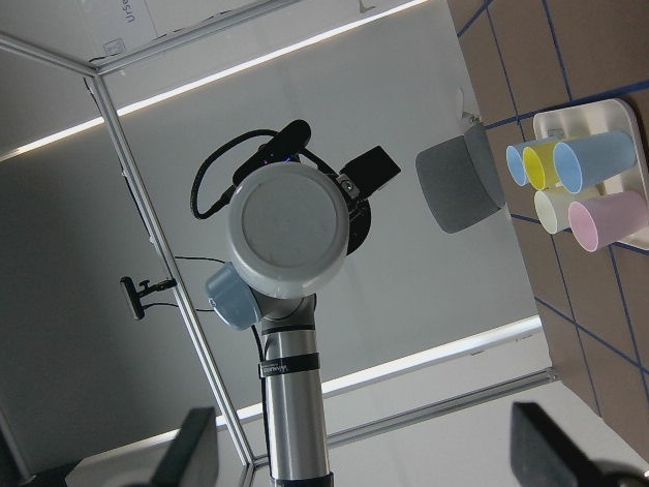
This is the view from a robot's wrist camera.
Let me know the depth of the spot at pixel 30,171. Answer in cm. 241.4 cm.
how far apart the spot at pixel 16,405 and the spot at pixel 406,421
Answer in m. 2.321 m.
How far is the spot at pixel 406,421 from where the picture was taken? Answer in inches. 53.8 in.
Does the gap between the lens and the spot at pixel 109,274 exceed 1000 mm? Yes.
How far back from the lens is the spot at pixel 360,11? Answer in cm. 223.9 cm.
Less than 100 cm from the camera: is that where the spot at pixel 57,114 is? No.
